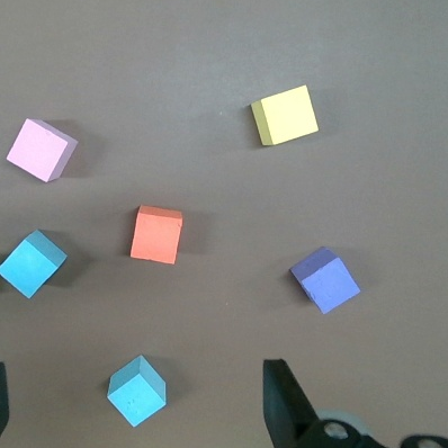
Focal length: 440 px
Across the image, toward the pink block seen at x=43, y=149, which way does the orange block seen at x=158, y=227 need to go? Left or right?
left

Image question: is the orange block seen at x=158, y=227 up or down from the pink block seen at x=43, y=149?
down

